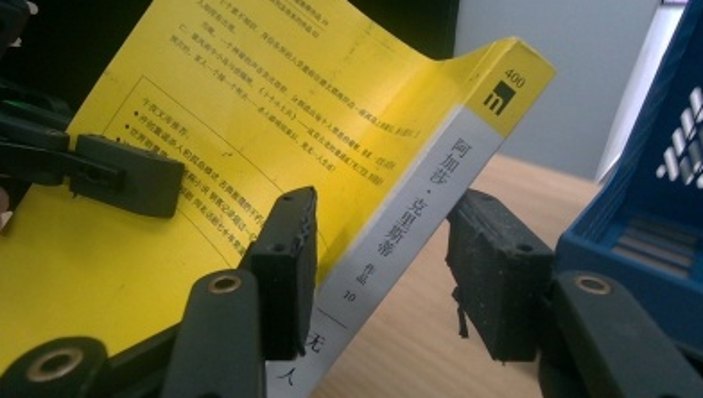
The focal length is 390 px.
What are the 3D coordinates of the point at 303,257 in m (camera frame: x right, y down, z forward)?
(-0.009, 0.011, 0.075)

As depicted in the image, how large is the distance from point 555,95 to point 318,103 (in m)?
1.821

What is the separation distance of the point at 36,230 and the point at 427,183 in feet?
0.552

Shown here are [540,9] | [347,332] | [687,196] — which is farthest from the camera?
[540,9]

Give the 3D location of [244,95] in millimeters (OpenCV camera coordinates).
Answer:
(-44, -42, 159)

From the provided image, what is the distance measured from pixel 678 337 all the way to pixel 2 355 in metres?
0.314

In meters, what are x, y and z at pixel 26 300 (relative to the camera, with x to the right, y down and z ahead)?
(-0.136, 0.042, 0.162)

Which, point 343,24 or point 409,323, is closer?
point 343,24

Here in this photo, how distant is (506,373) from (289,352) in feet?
0.705

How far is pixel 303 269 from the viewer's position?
76 mm

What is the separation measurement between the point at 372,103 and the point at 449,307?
198 millimetres

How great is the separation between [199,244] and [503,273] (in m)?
0.119

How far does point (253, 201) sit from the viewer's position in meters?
0.154

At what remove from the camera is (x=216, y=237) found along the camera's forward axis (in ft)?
0.500

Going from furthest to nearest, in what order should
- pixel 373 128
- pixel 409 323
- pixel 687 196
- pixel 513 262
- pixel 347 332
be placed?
pixel 687 196 > pixel 409 323 > pixel 373 128 > pixel 347 332 > pixel 513 262

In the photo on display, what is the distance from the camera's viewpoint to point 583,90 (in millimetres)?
1600

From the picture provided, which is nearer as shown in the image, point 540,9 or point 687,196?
point 687,196

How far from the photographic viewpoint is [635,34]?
1.424 m

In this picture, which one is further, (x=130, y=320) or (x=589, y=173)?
(x=589, y=173)

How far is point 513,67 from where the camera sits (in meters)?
0.076

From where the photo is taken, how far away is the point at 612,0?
1.439 meters

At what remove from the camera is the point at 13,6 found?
16.3 centimetres

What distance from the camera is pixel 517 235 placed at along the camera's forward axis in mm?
77
